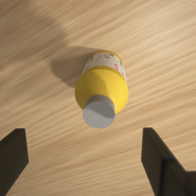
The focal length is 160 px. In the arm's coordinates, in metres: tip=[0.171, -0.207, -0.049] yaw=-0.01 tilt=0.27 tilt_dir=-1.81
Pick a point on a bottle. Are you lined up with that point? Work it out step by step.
Bottle: pixel (102, 89)
Where the gripper would land: (93, 106)
Gap right in the picture ≈ 0.007 m
Gap up in the picture ≈ 0.008 m
Picture right, in the arm's axes = (cos(yaw), sin(yaw)) = (cos(-0.01), sin(-0.01)) = (1.000, -0.010)
Picture up, in the arm's axes = (-sin(yaw), cos(yaw)) = (0.010, 1.000)
Move = gap right × picture right + gap up × picture up = 0.007 × (1.000, -0.010) + 0.008 × (0.010, 1.000) = (0.007, 0.008) m
Target = tip + move = (0.171, -0.207) + (0.007, 0.008) = (0.178, -0.199) m
Distance to move = √(0.007² + 0.008²) = 0.011 m
Lined up (within 0.02 m)? 0.011 < 0.02, so yes
